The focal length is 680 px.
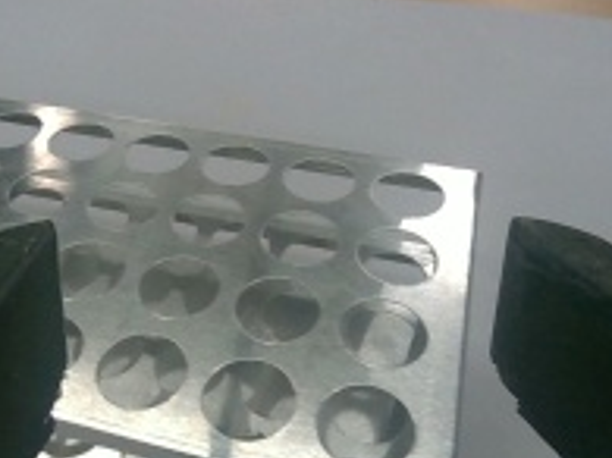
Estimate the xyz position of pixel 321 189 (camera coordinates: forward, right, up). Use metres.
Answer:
(0.191, 0.004, 0.011)

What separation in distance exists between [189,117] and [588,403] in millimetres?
272

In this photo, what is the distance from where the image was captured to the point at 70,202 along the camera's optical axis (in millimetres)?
173

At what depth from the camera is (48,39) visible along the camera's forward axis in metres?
0.381

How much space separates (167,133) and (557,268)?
134 mm

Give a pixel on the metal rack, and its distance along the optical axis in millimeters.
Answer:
[196, 211], 172 millimeters

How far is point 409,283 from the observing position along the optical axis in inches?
6.48

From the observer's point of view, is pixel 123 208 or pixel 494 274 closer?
pixel 123 208

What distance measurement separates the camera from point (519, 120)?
337mm

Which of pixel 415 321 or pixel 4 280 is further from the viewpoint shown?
pixel 415 321

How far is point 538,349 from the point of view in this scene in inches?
3.73

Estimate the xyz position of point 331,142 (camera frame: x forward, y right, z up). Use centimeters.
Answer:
(32.0, 1.1, 3.9)

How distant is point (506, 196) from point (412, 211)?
0.129m

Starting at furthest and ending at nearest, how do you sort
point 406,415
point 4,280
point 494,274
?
point 494,274
point 406,415
point 4,280

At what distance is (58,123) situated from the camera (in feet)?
0.645

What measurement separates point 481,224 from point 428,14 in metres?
0.177

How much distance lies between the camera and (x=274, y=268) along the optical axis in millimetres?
158

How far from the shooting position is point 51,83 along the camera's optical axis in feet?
1.146
